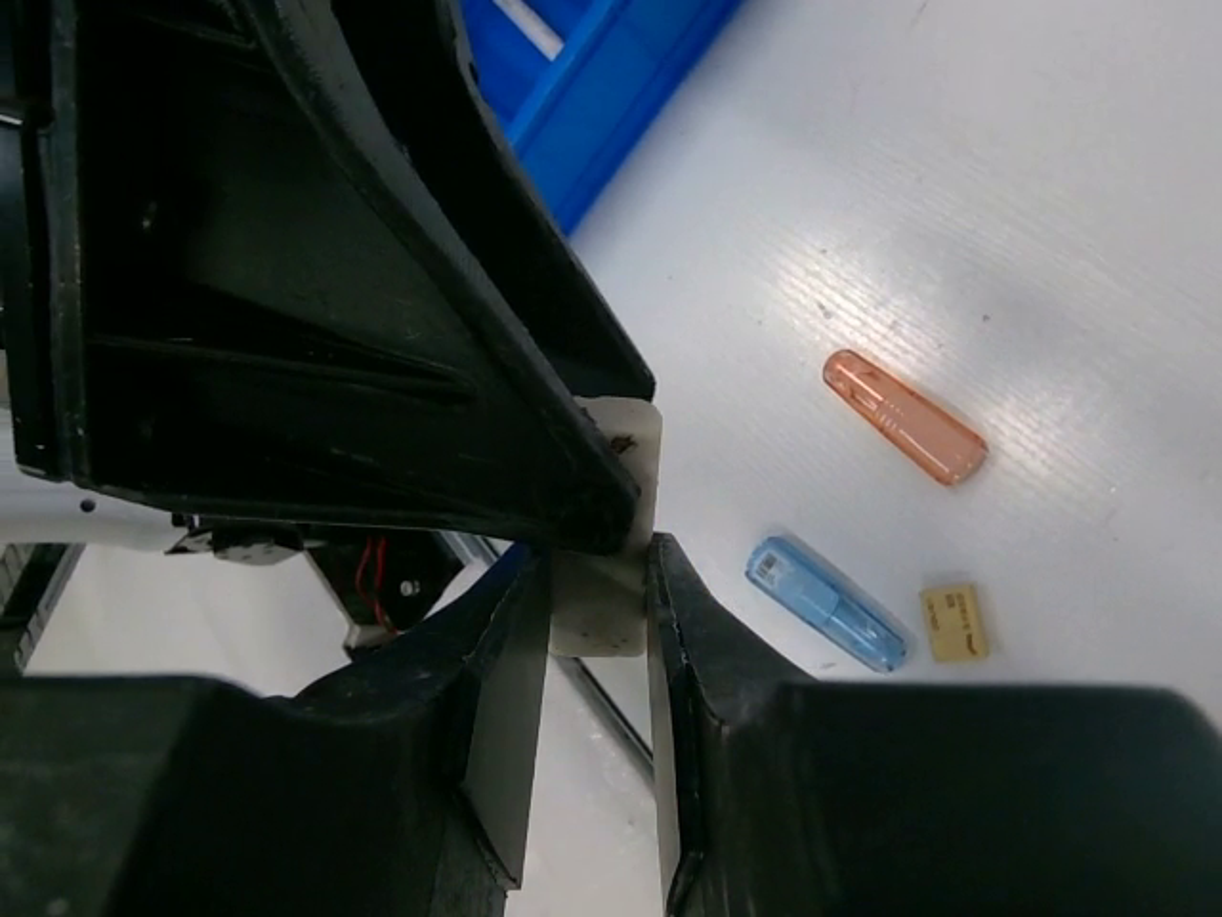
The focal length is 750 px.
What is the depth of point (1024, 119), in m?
0.340
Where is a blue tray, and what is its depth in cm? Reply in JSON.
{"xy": [611, 79], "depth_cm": 40.8}
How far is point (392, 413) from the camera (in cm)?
11.3
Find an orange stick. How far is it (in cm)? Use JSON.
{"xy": [905, 417], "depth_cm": 34.4}
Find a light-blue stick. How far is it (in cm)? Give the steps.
Location: (825, 604)
Edges: (757, 548), (905, 656)
Apparent span = sqrt((905 - 757)**2 + (656 - 548)**2) = 183 px
Actual span ~ 8.4 cm
Distance = focal length * actual span / apparent span = 750 * 8.4 / 183 = 34.4 cm
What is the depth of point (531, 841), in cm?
44.2
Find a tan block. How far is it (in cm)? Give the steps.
Location: (955, 623)
Edges: (946, 584), (962, 661)
Apparent span = sqrt((962 - 946)**2 + (661 - 584)**2) = 79 px
Actual span ~ 3.3 cm
Distance = focal length * actual span / apparent span = 750 * 3.3 / 79 = 31.3 cm
